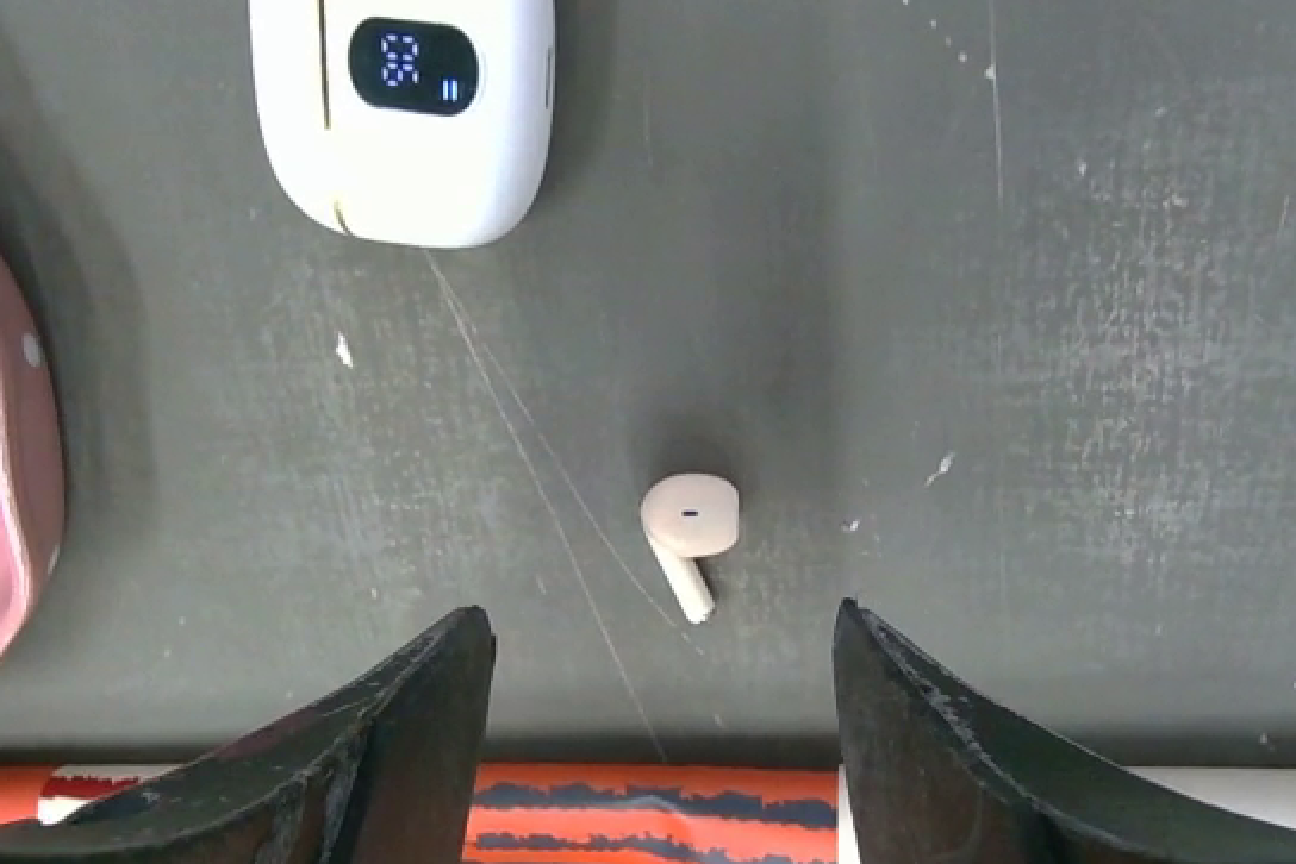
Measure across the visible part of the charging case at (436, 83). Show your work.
Real size ≈ 4.4 cm
Endpoints: (256, 83), (551, 83)
Size in pixels = 551 - 256 = 295 px
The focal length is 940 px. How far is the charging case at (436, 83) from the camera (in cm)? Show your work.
Depth = focal length × real size / size in pixels = 940 × 4.4 / 295 = 14.0 cm
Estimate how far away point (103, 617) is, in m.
0.208
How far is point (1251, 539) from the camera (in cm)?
16.6
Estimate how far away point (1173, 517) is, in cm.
16.6
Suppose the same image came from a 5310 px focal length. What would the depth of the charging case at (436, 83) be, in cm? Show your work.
Depth = focal length × real size / size in pixels = 5310 × 4.4 / 295 = 79.2 cm
